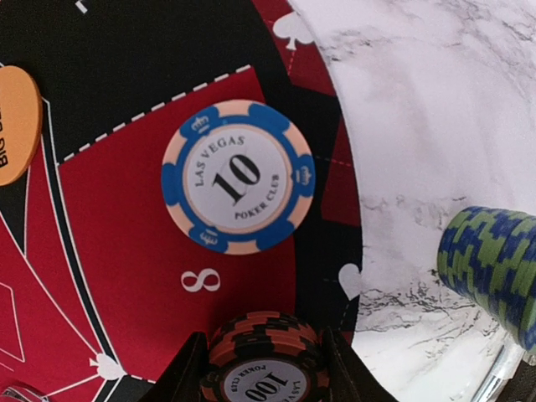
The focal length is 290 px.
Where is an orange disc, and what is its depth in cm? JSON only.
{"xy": [21, 104], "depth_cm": 8.0}
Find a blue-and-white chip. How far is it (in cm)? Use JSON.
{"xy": [239, 163], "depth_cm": 7.2}
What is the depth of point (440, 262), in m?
0.10
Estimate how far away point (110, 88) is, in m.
0.09
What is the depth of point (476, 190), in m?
0.10
